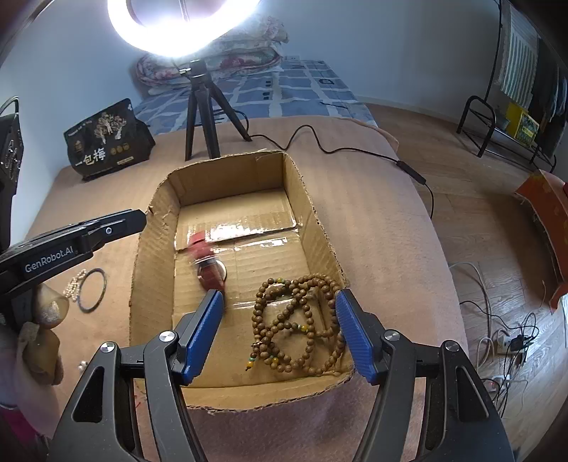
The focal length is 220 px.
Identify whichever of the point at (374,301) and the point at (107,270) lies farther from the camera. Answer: point at (107,270)
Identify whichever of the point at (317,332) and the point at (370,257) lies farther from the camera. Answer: point at (370,257)
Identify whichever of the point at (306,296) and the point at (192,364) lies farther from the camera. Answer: point at (306,296)
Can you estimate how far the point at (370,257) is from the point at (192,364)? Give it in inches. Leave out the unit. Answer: 8.8
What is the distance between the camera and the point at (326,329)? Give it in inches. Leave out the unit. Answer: 7.0
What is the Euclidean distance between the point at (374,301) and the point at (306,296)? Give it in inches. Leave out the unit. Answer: 3.0
